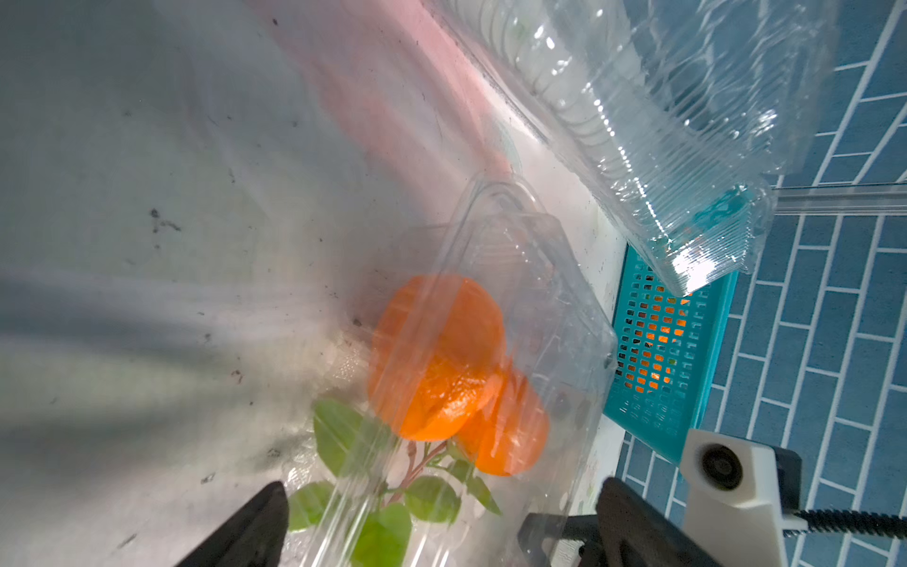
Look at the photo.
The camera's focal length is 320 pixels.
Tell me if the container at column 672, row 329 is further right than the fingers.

yes

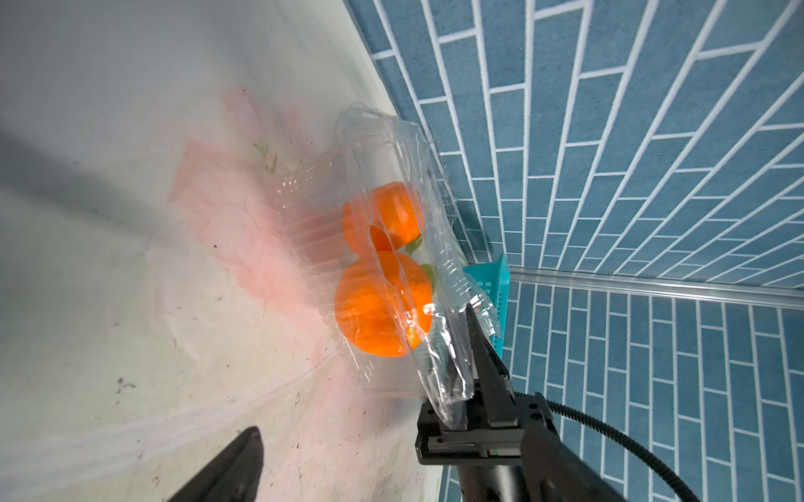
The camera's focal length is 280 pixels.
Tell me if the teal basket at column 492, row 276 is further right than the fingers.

yes

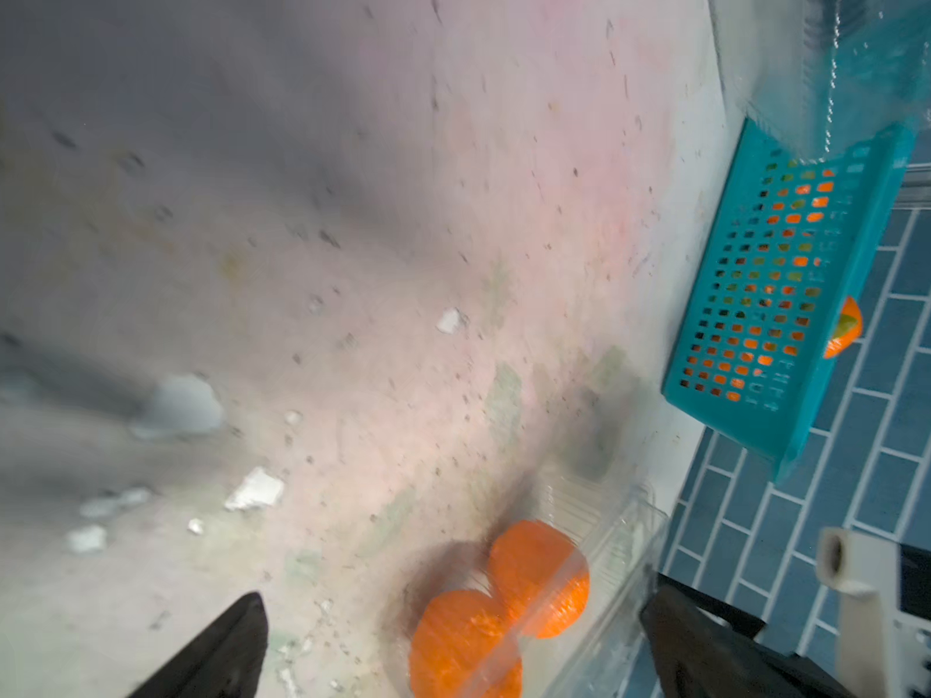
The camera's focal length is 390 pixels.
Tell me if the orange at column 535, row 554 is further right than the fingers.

yes

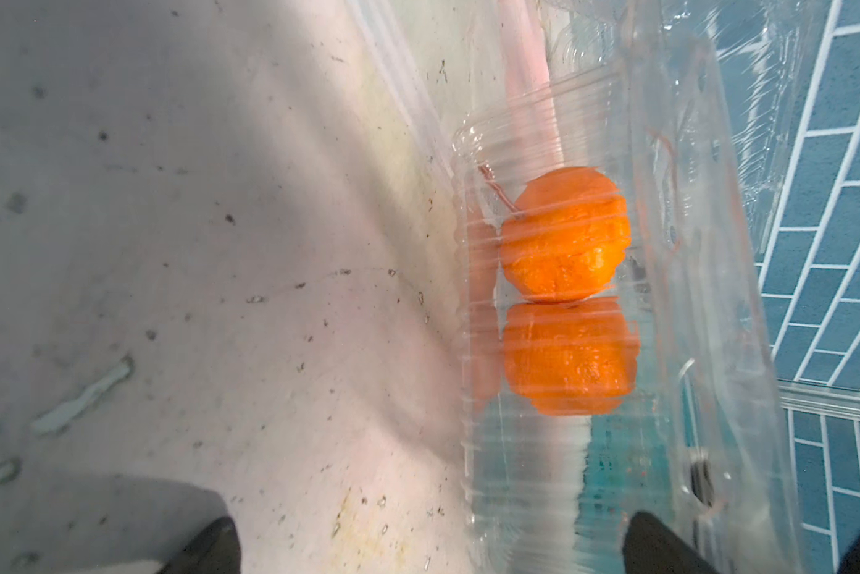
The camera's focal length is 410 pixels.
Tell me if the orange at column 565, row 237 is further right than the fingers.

yes

